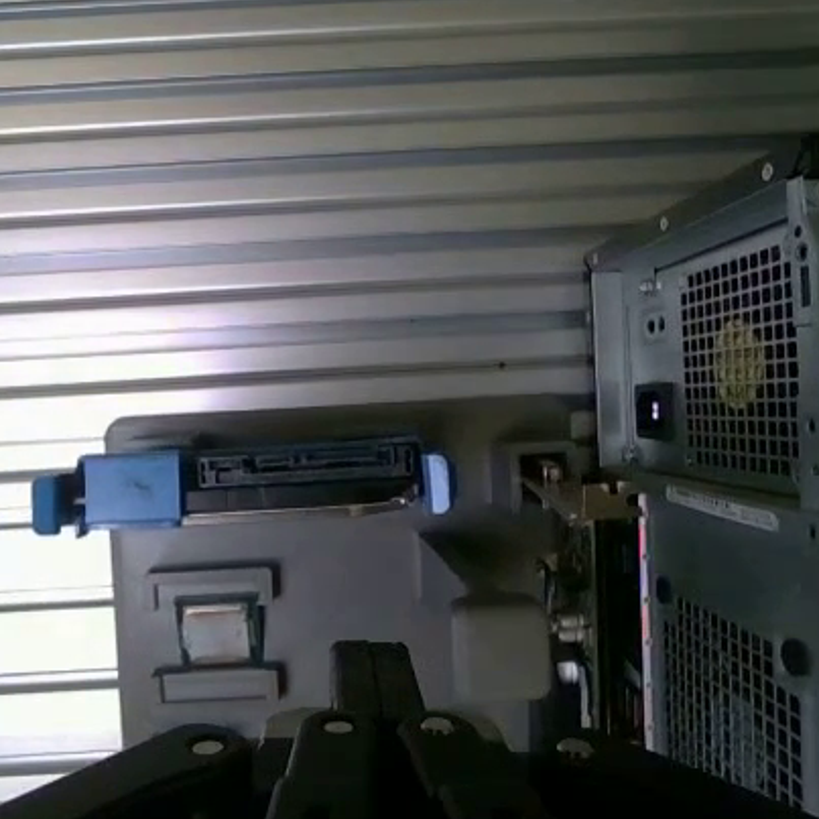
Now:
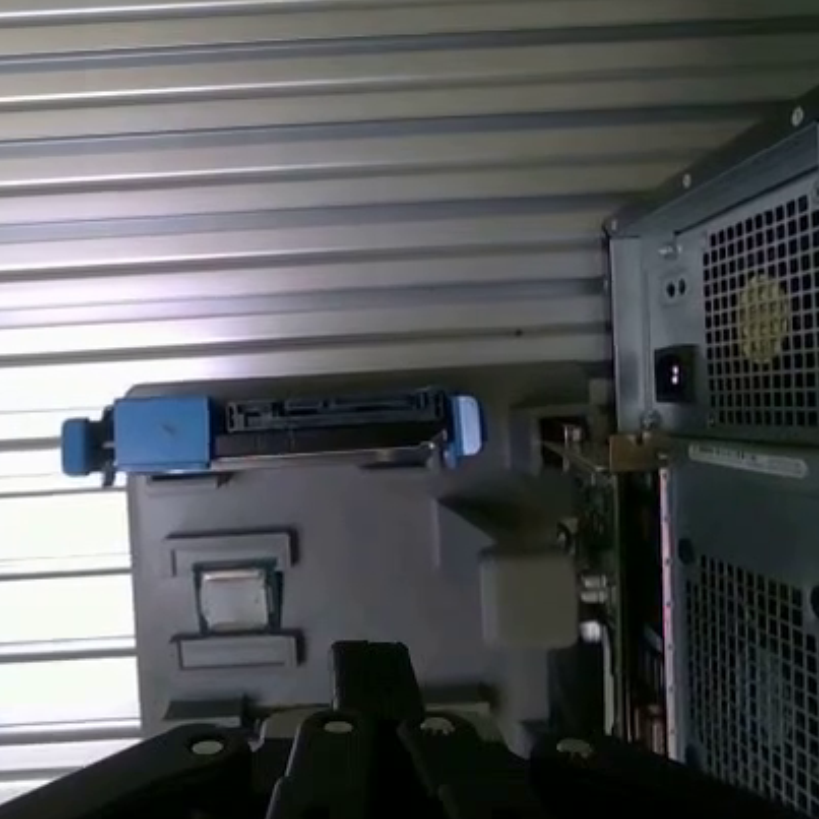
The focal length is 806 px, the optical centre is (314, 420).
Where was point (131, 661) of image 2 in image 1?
[113, 693]
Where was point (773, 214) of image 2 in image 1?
[747, 261]
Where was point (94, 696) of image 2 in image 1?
[76, 728]
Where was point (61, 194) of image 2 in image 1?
[46, 227]
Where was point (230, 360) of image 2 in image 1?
[215, 393]
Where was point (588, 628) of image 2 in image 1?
[565, 668]
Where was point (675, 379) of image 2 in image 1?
[655, 415]
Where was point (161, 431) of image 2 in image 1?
[132, 488]
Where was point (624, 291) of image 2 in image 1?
[606, 325]
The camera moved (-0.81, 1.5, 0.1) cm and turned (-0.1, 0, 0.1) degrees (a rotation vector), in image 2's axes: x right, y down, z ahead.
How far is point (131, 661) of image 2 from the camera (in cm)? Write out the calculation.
Same point in image 1: (113, 693)
Lens distortion: small
With the camera's turn undone = (113, 693) rotated by (0.1, 0, -0.1) degrees = (114, 692)
Shift in y = 692 − 661 = 31 px
Pixels from centre = 692 − 420 = 272 px
Depth = (focal length × move down − pixels from centre × move ahead) / shift = (806 × 1.5 − 272 × 0.1) / 31 = (1209 − 27.2) / 31 = 1181.8 / 31 = 38.1 cm
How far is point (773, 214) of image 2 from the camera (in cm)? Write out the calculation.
Same point in image 1: (747, 261)
Lens distortion: small
With the camera's turn undone = (747, 261) rotated by (0.1, 0, -0.1) degrees = (747, 259)
Shift in y = 259 − 214 = 45 px
Pixels from centre = 259 − 420 = -161 px
Depth = (focal length × move down − pixels from centre × move ahead) / shift = (806 × 1.5 − (-161) × 0.1) / 45 = (1209 − (-16.1)) / 45 = 1225.1 / 45 = 27.2 cm
